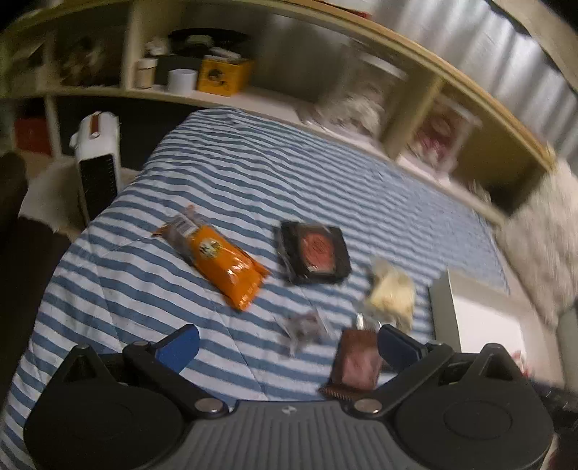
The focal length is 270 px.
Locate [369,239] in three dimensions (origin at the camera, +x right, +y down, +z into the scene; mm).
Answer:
(123, -38, 400)

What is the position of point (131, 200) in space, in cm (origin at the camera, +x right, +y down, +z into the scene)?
(-19.0, -7.6, 28.1)

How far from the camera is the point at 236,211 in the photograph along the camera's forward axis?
0.34 meters

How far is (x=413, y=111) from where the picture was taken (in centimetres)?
49.4

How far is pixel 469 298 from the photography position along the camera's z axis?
0.40m

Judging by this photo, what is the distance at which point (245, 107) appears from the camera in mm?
540

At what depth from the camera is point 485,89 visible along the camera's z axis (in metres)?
0.59

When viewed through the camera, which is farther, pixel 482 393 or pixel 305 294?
pixel 305 294

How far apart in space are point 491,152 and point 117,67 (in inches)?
49.07

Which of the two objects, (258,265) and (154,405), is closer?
(154,405)

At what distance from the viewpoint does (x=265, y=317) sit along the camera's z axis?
0.27 m

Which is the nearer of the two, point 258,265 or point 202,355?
point 202,355

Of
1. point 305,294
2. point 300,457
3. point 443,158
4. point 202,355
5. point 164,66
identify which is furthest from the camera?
point 443,158

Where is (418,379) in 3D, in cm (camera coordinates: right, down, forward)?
(3.8, 3.4, 6.7)

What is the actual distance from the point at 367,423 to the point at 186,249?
9.82 inches

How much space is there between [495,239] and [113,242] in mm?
876

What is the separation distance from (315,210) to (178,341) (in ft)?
1.03

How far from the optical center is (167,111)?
0.55 m

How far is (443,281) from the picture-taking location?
1.190ft

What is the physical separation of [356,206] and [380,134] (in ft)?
1.00

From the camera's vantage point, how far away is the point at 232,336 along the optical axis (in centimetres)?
24.3

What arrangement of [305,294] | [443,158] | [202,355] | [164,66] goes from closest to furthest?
1. [202,355]
2. [305,294]
3. [164,66]
4. [443,158]

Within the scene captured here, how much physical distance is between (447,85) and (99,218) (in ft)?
2.41
